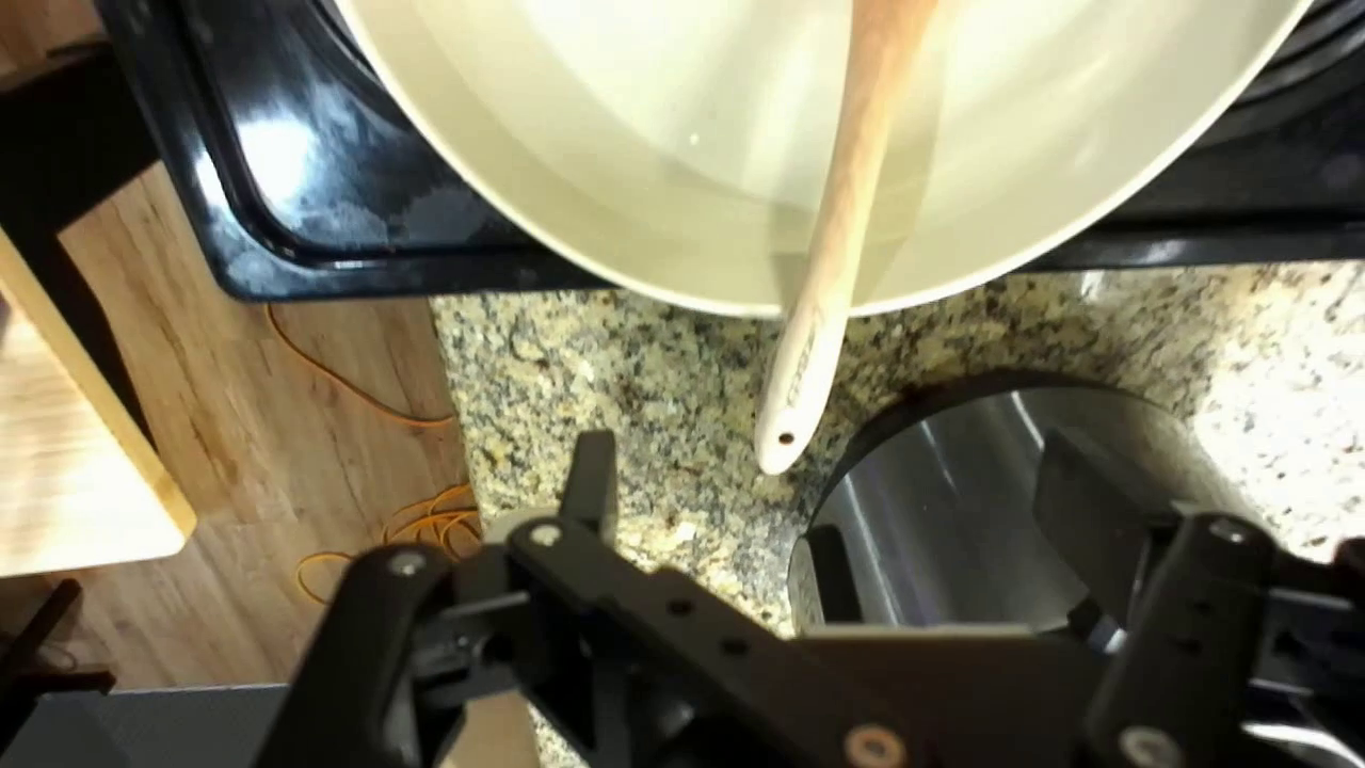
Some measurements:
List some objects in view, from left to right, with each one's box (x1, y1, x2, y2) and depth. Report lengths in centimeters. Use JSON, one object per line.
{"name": "light wooden table", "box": [0, 230, 196, 576], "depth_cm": 43.3}
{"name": "black stove", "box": [99, 0, 1365, 301], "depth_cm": 31.4}
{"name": "orange cord", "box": [264, 305, 482, 605], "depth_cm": 172.8}
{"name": "cream frying pan", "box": [338, 0, 1310, 317], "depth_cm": 29.2}
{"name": "wooden spoon", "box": [755, 0, 936, 475], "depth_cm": 24.0}

